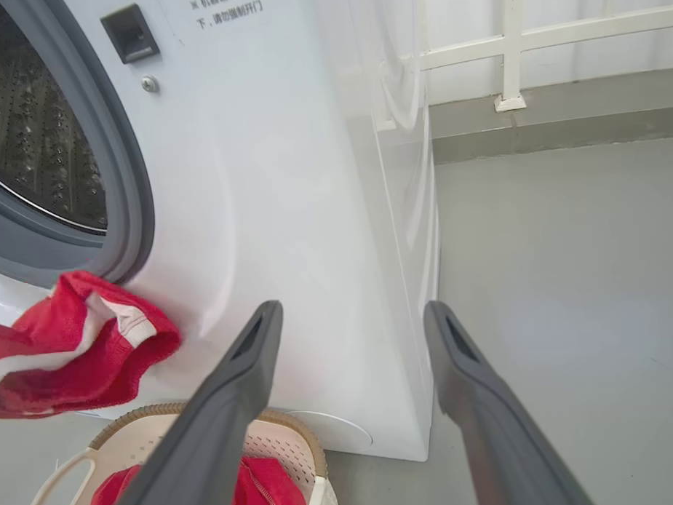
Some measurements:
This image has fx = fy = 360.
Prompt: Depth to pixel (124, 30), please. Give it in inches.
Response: About 7.0 inches.

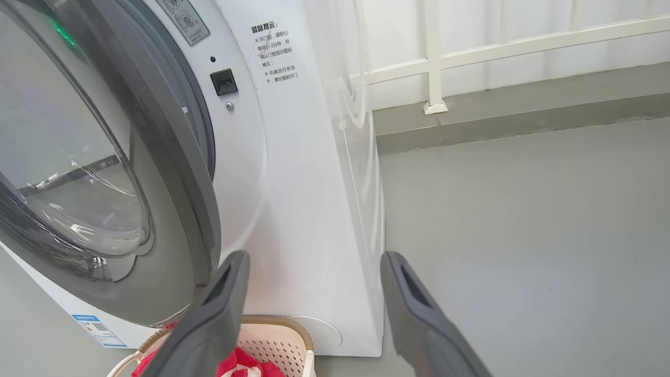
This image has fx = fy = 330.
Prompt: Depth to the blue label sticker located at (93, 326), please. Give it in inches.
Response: About 23.2 inches.

